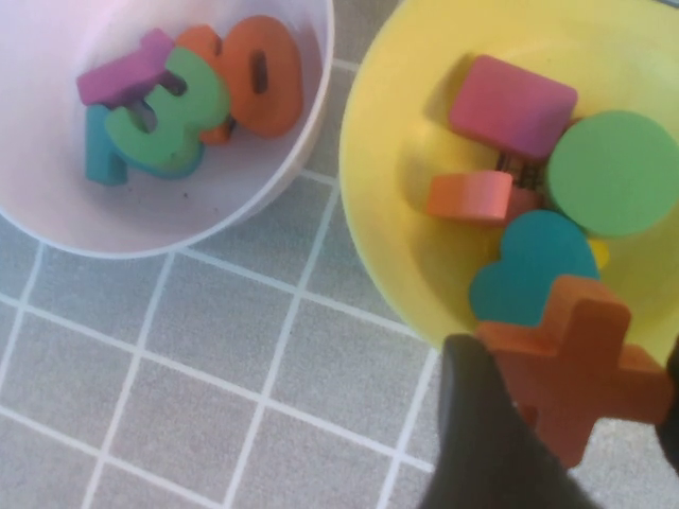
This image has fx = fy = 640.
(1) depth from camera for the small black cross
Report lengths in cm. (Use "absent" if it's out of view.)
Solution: absent
